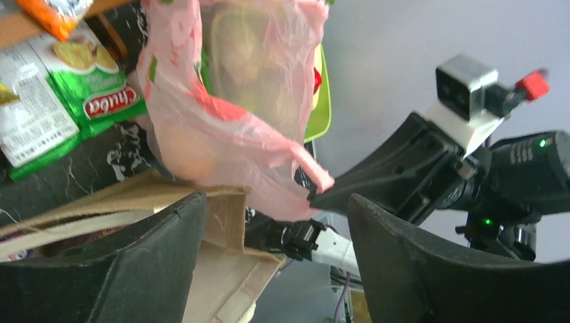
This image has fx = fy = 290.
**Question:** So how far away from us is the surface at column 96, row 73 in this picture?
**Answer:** It's roughly 13.3in from the lens.

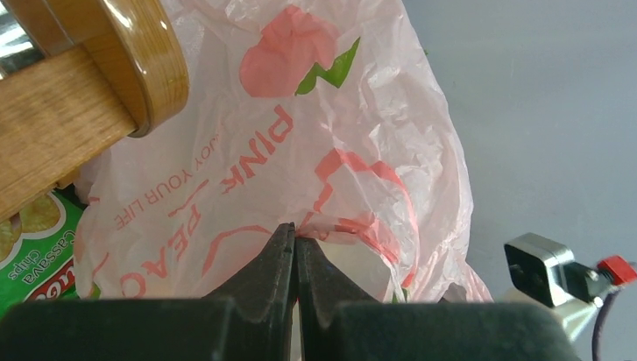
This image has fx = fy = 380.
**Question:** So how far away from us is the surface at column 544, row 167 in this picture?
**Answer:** It's roughly 22.2in from the lens.

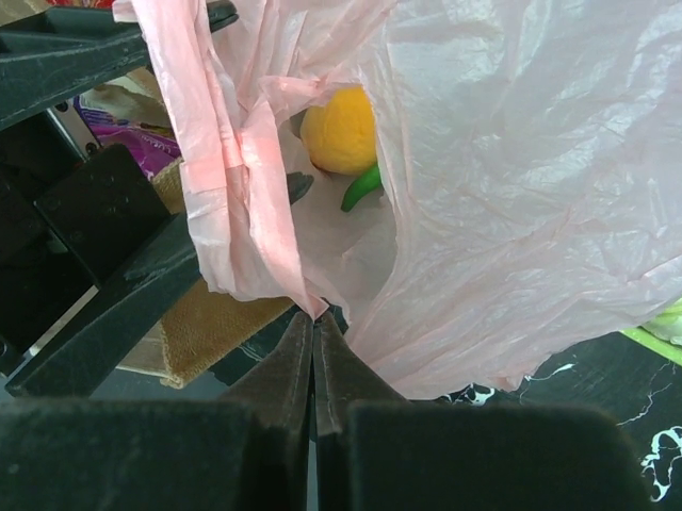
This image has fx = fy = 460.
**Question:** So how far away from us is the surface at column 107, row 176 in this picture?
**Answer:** It's roughly 7.1in from the lens.

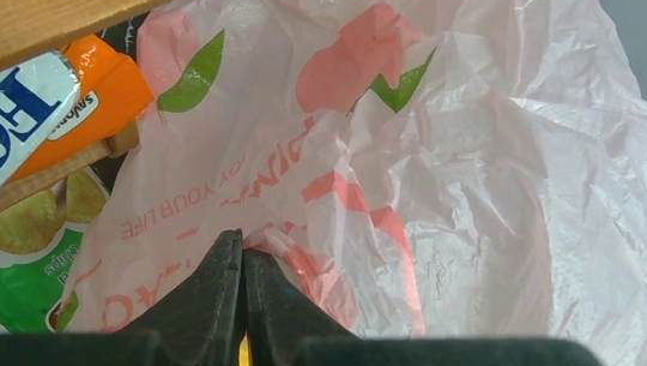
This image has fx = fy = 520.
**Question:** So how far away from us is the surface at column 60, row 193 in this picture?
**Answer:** It's roughly 9.8in from the lens.

